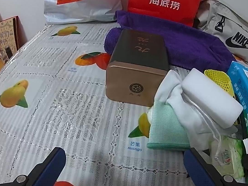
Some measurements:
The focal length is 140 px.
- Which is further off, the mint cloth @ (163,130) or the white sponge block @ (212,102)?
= mint cloth
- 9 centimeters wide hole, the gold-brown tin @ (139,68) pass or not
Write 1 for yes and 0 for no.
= 1
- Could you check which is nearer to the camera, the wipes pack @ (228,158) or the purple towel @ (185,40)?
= wipes pack
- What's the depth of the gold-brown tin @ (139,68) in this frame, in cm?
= 16
